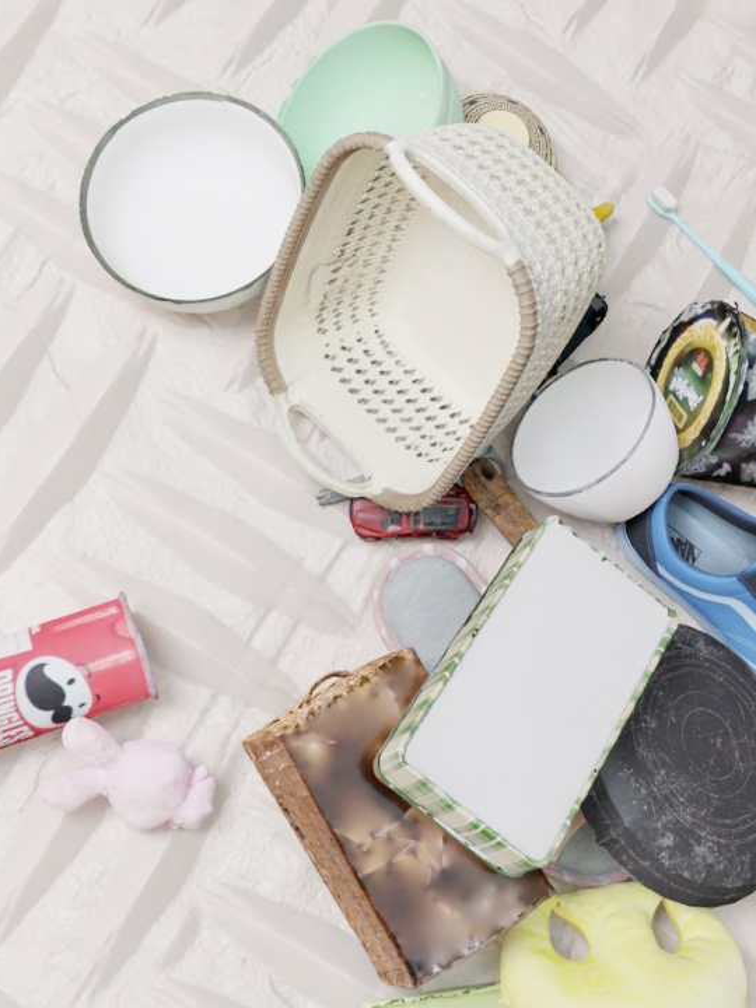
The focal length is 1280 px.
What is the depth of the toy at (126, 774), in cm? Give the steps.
Edges: (60, 741), (216, 788)
Physical size ≈ 10.2 cm
Size in the image = √((216 - 60)² + (788 - 741)²) = 163 px
Depth = focal length · physical size / size in the image = 1280 · 10.2 / 163 = 80.1 cm
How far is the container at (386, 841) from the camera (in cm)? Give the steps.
Edges: (317, 680), (478, 949)
Physical size ≈ 20.0 cm
Size in the image = √((478 - 317)² + (949 - 680)²) = 313 px
Depth = focal length · physical size / size in the image = 1280 · 20.0 / 313 = 81.8 cm
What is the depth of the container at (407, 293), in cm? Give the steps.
Edges: (518, 140), (302, 467)
Physical size ≈ 25.3 cm
Size in the image = √((518 - 302)² + (467 - 140)²) = 392 px
Depth = focal length · physical size / size in the image = 1280 · 25.3 / 392 = 82.6 cm
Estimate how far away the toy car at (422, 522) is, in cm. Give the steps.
Edges: (351, 526), (476, 509)
Physical size ≈ 8.9 cm
Size in the image = √((476 - 351)² + (526 - 509)²) = 126 px
Depth = focal length · physical size / size in the image = 1280 · 8.9 / 126 = 90.4 cm
